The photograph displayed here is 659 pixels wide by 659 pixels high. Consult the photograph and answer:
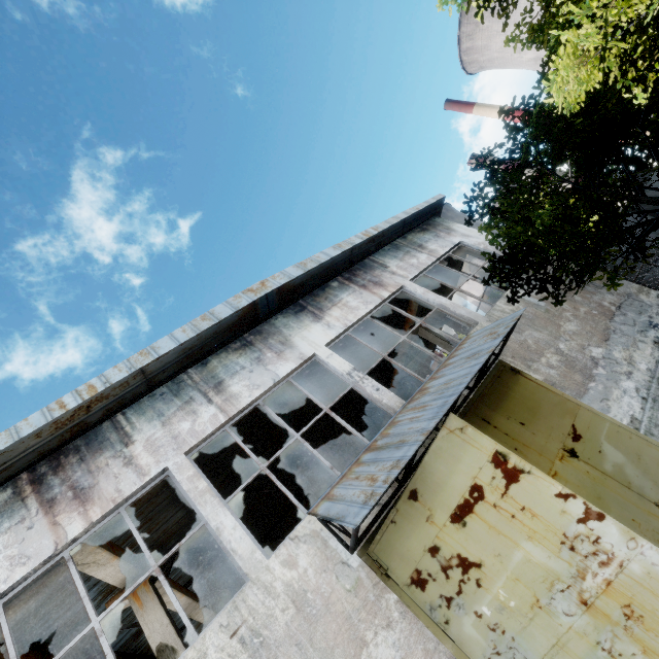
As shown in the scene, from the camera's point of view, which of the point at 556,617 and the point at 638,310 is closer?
the point at 556,617

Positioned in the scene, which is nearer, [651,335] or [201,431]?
[201,431]

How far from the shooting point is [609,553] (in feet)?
12.2

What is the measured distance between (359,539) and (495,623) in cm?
207

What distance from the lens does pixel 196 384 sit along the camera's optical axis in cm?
785

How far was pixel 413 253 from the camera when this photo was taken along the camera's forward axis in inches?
481

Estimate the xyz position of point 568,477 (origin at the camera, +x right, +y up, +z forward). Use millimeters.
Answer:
(4575, -2824, 6297)

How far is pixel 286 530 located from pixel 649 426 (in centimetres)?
2028

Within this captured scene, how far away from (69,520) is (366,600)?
17.0ft

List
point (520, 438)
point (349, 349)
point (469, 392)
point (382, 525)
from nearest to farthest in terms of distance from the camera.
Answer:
point (382, 525), point (520, 438), point (469, 392), point (349, 349)

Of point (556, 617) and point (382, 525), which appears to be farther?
point (382, 525)

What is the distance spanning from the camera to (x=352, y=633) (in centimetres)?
470

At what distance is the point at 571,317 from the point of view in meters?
9.69

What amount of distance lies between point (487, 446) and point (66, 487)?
734cm

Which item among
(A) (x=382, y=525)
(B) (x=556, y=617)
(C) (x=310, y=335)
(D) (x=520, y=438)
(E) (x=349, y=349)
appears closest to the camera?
(B) (x=556, y=617)

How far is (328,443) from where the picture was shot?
14.9 metres

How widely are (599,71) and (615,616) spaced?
9.13 metres

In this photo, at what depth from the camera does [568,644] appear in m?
3.91

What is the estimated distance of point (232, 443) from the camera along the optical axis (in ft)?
37.8

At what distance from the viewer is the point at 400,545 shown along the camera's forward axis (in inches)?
200

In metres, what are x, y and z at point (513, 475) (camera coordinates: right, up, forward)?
(2.36, -1.87, 4.23)

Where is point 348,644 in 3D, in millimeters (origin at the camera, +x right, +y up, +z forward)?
(268, -4419, 4629)

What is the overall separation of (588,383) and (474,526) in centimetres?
567
